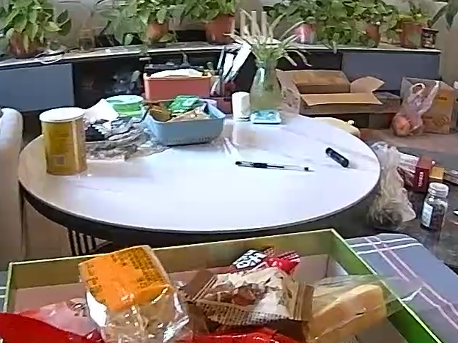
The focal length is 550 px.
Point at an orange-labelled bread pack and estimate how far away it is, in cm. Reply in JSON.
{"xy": [129, 295], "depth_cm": 28.3}
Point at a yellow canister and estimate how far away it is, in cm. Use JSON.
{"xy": [63, 141], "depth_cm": 104.0}
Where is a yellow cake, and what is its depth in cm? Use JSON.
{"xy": [345, 310], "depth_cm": 33.3}
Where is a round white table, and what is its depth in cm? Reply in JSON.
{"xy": [195, 200], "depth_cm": 93.0}
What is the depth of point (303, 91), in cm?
246.8
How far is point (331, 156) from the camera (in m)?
1.096
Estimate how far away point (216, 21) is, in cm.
251.4
